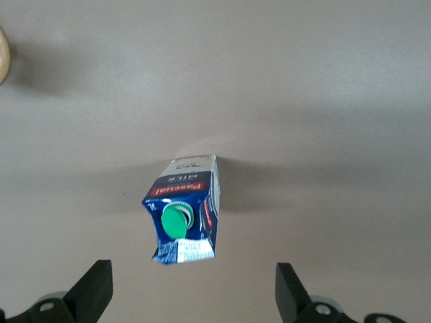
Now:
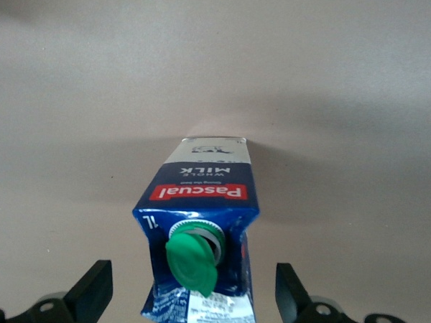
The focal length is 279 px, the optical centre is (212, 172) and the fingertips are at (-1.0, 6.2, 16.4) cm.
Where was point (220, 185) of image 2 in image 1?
[189, 184]
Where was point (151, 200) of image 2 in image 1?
[151, 196]
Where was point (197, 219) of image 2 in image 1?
[176, 202]
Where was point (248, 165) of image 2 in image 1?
[210, 172]
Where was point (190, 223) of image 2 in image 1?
[173, 205]
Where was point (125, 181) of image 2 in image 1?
[134, 195]
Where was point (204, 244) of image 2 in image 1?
[180, 213]
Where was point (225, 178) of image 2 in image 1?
[193, 180]
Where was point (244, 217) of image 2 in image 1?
[201, 197]
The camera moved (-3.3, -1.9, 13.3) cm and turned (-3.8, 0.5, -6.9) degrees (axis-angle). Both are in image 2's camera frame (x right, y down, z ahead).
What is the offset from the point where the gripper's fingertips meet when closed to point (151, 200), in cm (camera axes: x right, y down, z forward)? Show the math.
Same point in image 1: (151, 196)
Lens distortion: small
Corrected for the turn = (151, 196) rotated by (3.8, -0.5, 6.9) degrees = (147, 170)
Disparity in y = 170 - 200 = -30 px
Pixels from centre = 170 - 172 = -2 px
Depth = (focal length × move down - pixels from centre × move ahead) / disparity = (279 × (-1.9) - (-2) × 13.3) / (-30) = (-530.1 - (-26.6)) / (-30) = -503.5 / (-30) = 16.8 cm
Right of the camera = (x - centre x) × depth / focal length = (151 - 212) × 16.8 / 279 = -3.7 cm
Down from the camera = (y - centre y) × depth / focal length = (200 - 172) × 16.8 / 279 = 1.7 cm
From the fingertips = (right, down, depth) - fingertips = (-3.7, 1.7, 16.8) - (-1.0, 6.2, 16.4) = (-2.7, -4.5, 0.4) cm
Would closing now pinch that exact spot? no
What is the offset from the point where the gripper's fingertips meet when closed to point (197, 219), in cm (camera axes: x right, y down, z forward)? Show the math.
Same point in image 1: (176, 202)
Lens distortion: small
Corrected for the turn = (176, 202) rotated by (3.8, -0.5, 6.9) degrees = (171, 179)
Disparity in y = 179 - 219 = -40 px
Pixels from centre = 179 - 172 = 7 px
Depth = (focal length × move down - pixels from centre × move ahead) / disparity = (279 × (-1.9) - 7 × 13.3) / (-40) = (-530.1 - 93.1) / (-40) = -623.2 / (-40) = 15.6 cm
Right of the camera = (x - centre x) × depth / focal length = (197 - 212) × 15.6 / 279 = -0.8 cm
Down from the camera = (y - centre y) × depth / focal length = (219 - 172) × 15.6 / 279 = 2.6 cm
From the fingertips = (right, down, depth) - fingertips = (-0.8, 2.6, 15.6) - (-1.0, 6.2, 16.4) = (0.2, -3.6, -0.8) cm
Would closing now pinch that exact spot? no
